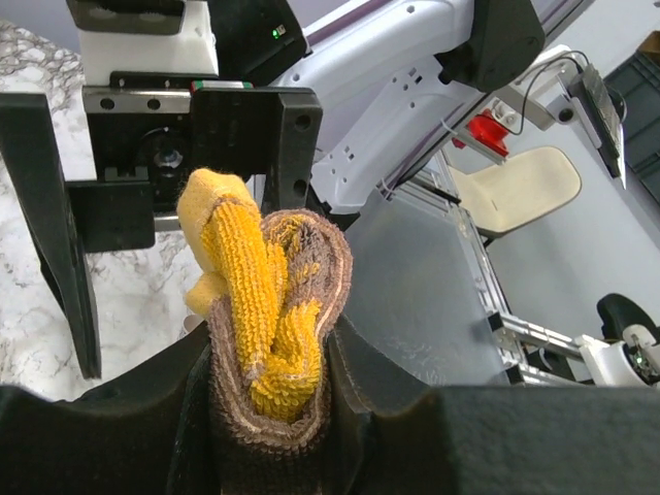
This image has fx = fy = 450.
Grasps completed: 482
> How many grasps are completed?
482 grasps have been completed.
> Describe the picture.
A black gripper holds a folded yellow and brown cloth in front of another robot arm with its own gripper, with a marbled surface, a metal frame and a cream chair beyond.
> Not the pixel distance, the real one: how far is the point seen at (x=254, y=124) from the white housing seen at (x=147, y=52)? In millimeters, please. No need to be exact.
Around 56 millimeters.
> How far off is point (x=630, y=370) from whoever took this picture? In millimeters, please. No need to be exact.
Around 840 millimeters.
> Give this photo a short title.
Robot gripper holding a folded cloth
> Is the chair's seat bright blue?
No, the chair's seat is cream-coloured.
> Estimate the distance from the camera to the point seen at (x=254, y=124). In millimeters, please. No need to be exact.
Around 218 millimeters.
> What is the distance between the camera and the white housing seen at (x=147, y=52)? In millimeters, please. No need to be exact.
Around 187 millimeters.
